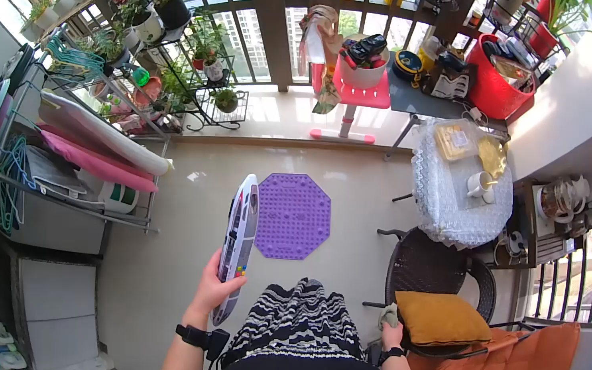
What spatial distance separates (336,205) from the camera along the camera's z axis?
5.674 ft

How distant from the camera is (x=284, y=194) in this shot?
4.917ft

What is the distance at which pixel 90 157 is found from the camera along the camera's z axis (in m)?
0.634

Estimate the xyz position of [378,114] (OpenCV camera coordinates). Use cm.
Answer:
(65.0, -54.2, 179.0)

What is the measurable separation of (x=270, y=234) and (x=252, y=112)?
1.007 metres

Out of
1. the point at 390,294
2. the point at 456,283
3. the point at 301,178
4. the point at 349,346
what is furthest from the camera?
the point at 301,178

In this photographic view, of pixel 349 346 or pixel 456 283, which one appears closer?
pixel 349 346

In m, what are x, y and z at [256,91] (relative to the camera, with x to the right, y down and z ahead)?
(-0.266, -0.637, 1.582)

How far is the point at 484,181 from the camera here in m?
0.791

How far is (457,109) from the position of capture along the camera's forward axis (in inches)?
41.37

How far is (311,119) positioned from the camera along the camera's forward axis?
6.722 ft

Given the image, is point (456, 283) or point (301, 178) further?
point (301, 178)

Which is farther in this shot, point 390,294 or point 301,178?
point 301,178

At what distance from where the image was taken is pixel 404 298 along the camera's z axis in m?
0.832

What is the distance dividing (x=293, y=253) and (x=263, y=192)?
1.332ft

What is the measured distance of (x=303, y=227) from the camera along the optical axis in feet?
4.713

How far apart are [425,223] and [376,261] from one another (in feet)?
1.789

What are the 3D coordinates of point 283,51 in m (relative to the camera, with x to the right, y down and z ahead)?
(-0.067, -0.760, 1.261)

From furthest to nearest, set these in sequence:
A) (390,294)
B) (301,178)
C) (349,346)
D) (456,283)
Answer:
(301,178)
(456,283)
(390,294)
(349,346)

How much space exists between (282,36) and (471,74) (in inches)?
39.04

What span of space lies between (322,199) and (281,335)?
105.9 cm

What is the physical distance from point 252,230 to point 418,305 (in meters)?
0.680

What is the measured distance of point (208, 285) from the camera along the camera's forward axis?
0.414 m
